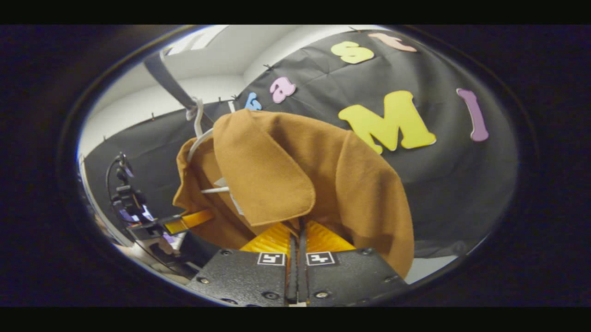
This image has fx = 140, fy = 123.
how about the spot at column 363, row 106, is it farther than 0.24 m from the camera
Yes.

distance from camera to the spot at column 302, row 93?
0.579 m.

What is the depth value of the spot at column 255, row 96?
0.793 m.

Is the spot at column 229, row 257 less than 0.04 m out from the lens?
No.

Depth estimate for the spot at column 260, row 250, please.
0.084 m.

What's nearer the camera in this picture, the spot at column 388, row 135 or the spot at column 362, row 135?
The spot at column 388, row 135.

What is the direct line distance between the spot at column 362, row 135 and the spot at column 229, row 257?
0.586 m.

